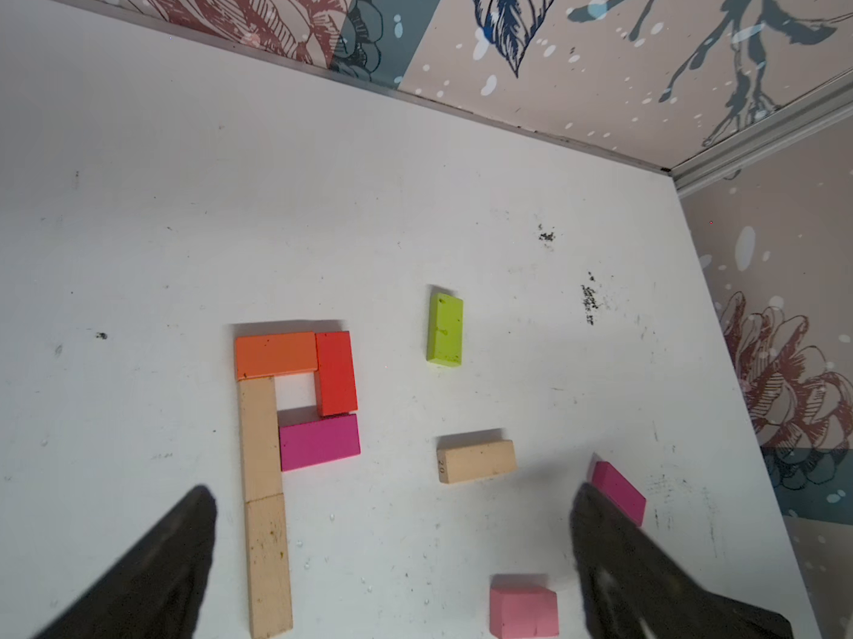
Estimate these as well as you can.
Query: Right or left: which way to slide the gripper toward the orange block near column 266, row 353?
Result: Left.
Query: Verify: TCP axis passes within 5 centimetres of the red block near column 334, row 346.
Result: No.
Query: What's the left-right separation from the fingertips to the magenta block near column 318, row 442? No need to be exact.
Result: Left 5 centimetres.
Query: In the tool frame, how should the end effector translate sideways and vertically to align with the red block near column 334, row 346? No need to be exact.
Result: Left 5 centimetres, down 11 centimetres.
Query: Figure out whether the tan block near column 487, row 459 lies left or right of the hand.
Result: Right.
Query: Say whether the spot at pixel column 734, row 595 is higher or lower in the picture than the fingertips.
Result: Lower.
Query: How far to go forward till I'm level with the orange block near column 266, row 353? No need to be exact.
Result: 18 centimetres.
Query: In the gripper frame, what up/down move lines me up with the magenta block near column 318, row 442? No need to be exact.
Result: Down 16 centimetres.
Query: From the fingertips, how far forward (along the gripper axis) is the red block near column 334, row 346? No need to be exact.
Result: 21 centimetres.
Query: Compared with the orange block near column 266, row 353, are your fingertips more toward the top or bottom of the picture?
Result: Bottom.
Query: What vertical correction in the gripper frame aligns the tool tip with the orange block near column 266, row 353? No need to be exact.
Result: Down 10 centimetres.
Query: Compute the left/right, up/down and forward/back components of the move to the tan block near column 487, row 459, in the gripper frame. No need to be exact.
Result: Right 9 centimetres, down 21 centimetres, forward 19 centimetres.
